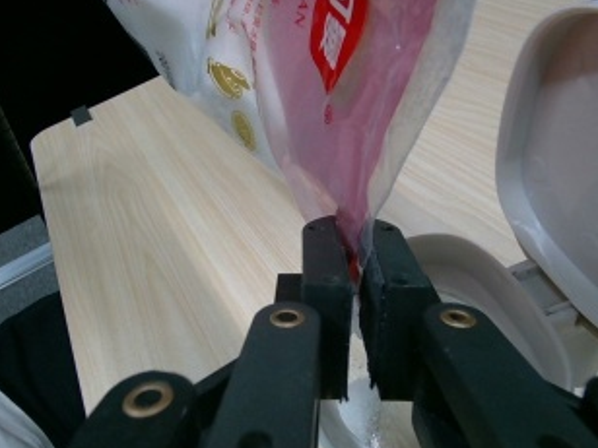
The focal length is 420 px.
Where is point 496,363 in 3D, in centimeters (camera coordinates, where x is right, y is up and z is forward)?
(2.9, -2.1, 6.1)

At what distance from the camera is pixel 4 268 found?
4.213ft

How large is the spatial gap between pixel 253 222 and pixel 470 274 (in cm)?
20.6

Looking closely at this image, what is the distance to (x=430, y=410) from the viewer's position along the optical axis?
0.07 meters

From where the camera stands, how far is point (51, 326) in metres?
0.40

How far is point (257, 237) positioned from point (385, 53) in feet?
0.79

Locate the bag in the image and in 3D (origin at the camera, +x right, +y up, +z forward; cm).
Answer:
(354, 109), at (1.2, 2.5, 9.3)

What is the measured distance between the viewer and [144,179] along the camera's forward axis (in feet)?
1.32

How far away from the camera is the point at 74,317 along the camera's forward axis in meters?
0.30

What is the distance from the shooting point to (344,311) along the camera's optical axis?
8.0 cm

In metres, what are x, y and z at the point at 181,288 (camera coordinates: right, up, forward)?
(-0.082, -0.045, 0.299)

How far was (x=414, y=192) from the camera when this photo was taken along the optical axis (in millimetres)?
311

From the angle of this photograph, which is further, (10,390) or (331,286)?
(10,390)

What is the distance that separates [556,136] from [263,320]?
0.10 m

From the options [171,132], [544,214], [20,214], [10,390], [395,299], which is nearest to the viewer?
[395,299]

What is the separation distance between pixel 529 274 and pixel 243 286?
19.1cm

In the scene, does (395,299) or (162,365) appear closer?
(395,299)

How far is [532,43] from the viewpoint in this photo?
0.342ft
